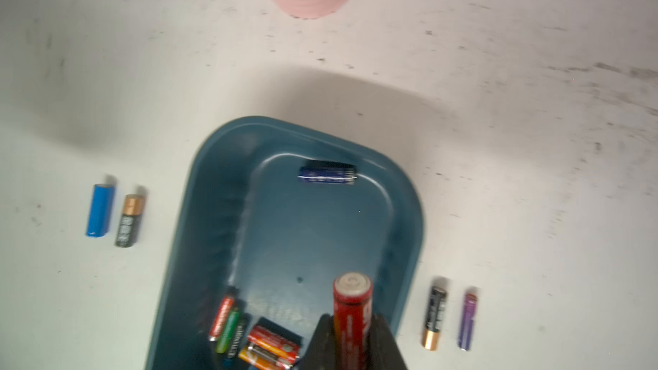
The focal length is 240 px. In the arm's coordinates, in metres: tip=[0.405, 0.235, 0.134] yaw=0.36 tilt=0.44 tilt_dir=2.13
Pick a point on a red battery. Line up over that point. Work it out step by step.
Red battery: pixel (351, 284)
Going straight down, the gripper lands at: (347, 328)
Error right in the image ~ 0.002 m
Error up in the image ~ 0.020 m
Image right, in the arm's axes = (cos(yaw), sin(yaw)) = (cos(0.36), sin(0.36)) = (0.936, 0.352)
Image up, in the arm's axes = (-sin(yaw), cos(yaw)) = (-0.352, 0.936)
Move = error right * image right + error up * image up = 0.002 * (0.936, 0.352) + 0.020 * (-0.352, 0.936) = (-0.005, 0.019) m
New position = tip + move = (0.405, 0.235) + (-0.005, 0.019) = (0.400, 0.254) m
Distance to move = sqrt((-0.005)**2 + 0.019**2) = 0.01965 m
Lined up to begin with (within 0.02 m)? 0.01965 < 0.02, so yes
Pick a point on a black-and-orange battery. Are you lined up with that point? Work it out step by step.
Black-and-orange battery: pixel (134, 201)
Going straight down, the gripper lands at: (347, 328)
Error right in the image ~ -0.220 m
Error up in the image ~ 0.032 m
Image right, in the arm's axes = (cos(yaw), sin(yaw)) = (cos(0.36), sin(0.36)) = (0.936, 0.352)
Image up, in the arm's axes = (-sin(yaw), cos(yaw)) = (-0.352, 0.936)
Move = error right * image right + error up * image up = -0.220 * (0.936, 0.352) + 0.032 * (-0.352, 0.936) = (-0.217, -0.047) m
New position = tip + move = (0.405, 0.235) + (-0.217, -0.047) = (0.188, 0.188) m
Distance to move = sqrt((-0.217)**2 + (-0.047)**2) = 0.222 m
Lined up (within 0.02 m)? 0.222 >= 0.02, so no
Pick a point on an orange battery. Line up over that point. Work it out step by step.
Orange battery: pixel (247, 356)
Going straight down, the gripper lands at: (347, 328)
Error right in the image ~ -0.101 m
Error up in the image ~ -0.098 m
Image right, in the arm's axes = (cos(yaw), sin(yaw)) = (cos(0.36), sin(0.36)) = (0.936, 0.352)
Image up, in the arm's axes = (-sin(yaw), cos(yaw)) = (-0.352, 0.936)
Move = error right * image right + error up * image up = -0.101 * (0.936, 0.352) + (-0.098) * (-0.352, 0.936) = (-0.060, -0.127) m
New position = tip + move = (0.405, 0.235) + (-0.060, -0.127) = (0.345, 0.108) m
Distance to move = sqrt((-0.060)**2 + (-0.127)**2) = 0.140 m
Lined up to begin with (within 0.02 m)? 0.140 >= 0.02, so no
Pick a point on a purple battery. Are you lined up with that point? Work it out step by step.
Purple battery: pixel (471, 299)
Going straight down, the gripper lands at: (347, 328)
Error right in the image ~ 0.095 m
Error up in the image ~ -0.039 m, after correcting for the viewing angle (in raw pixels, the point is above the landing spot)
Image right, in the arm's axes = (cos(yaw), sin(yaw)) = (cos(0.36), sin(0.36)) = (0.936, 0.352)
Image up, in the arm's axes = (-sin(yaw), cos(yaw)) = (-0.352, 0.936)
Move = error right * image right + error up * image up = 0.095 * (0.936, 0.352) + (-0.039) * (-0.352, 0.936) = (0.103, -0.003) m
New position = tip + move = (0.405, 0.235) + (0.103, -0.003) = (0.508, 0.232) m
Distance to move = sqrt(0.103**2 + (-0.003)**2) = 0.103 m
Lined up (within 0.02 m)? 0.103 >= 0.02, so no
